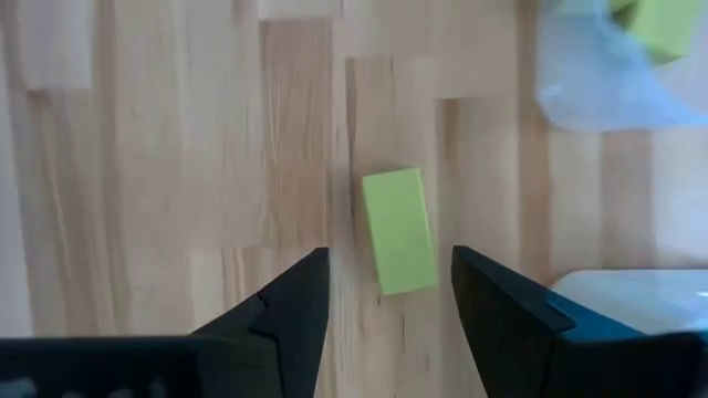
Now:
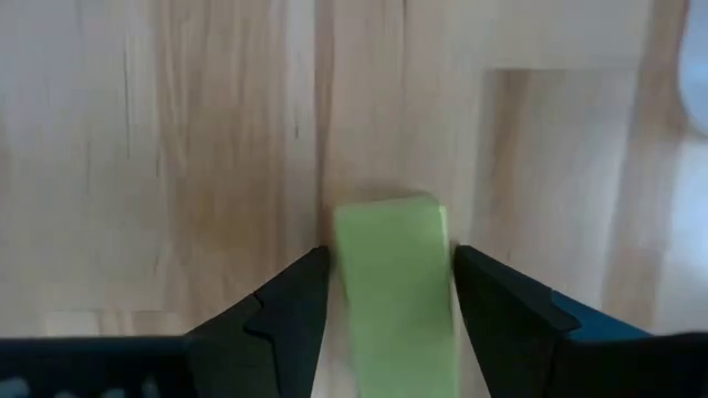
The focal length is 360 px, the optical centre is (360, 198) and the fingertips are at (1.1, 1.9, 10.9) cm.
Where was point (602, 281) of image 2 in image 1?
[518, 214]
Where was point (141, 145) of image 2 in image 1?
[253, 151]
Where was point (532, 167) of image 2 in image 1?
[467, 151]
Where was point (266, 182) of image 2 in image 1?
[321, 169]
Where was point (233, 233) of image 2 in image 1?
[303, 199]
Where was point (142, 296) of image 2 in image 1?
[248, 237]
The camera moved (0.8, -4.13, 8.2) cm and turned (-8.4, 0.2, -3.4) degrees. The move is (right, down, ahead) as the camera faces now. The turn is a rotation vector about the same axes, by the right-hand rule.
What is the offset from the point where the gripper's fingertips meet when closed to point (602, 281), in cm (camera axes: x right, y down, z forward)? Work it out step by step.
Match in image 1: (518, 214)
Lens distortion: small
Corrected for the turn = (518, 214) rotated by (8.4, -0.2, 3.4) degrees = (517, 170)
Disparity in y = 170 - 281 = -111 px
Pixels from centre = 170 - 198 = -28 px
Depth = (focal length * move down - pixels from centre * move ahead) / disparity = (360 * (-4.13) - (-28) * 8.2) / (-111) = (-1486.8 - (-229.6)) / (-111) = -1257.2 / (-111) = 11.3 cm
Right of the camera = (x - centre x) * depth / focal length = (602 - 360) * 11.3 / 360 = 7.6 cm
Down from the camera = (y - centre y) * depth / focal length = (281 - 198) * 11.3 / 360 = 2.6 cm
Offset = (right, down, depth) - fingertips = (7.6, 2.6, 11.3) - (1.1, 1.9, 10.9) = (6.5, 0.7, 0.4) cm
Between the fingers? no
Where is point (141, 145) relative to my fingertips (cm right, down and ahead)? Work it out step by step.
Match in image 1: (253, 151)
Lens distortion: small
Corrected for the turn = (253, 151) rotated by (8.4, -0.2, 3.4) degrees = (253, 89)
Disparity in x = 253 - 141 = 112 px
Pixels from centre = 253 - 360 = -107 px
Depth = (focal length * move right - pixels from centre * move ahead) / disparity = (360 * 0.8 - (-107) * 8.2) / 112 = (288 - (-877.4)) / 112 = 1165.4 / 112 = 10.4 cm
Right of the camera = (x - centre x) * depth / focal length = (141 - 360) * 10.4 / 360 = -6.3 cm
Down from the camera = (y - centre y) * depth / focal length = (145 - 198) * 10.4 / 360 = -1.5 cm
Offset = (right, down, depth) - fingertips = (-6.3, -1.5, 10.4) - (1.1, 1.9, 10.9) = (-7.4, -3.4, -0.5) cm
Between the fingers? no
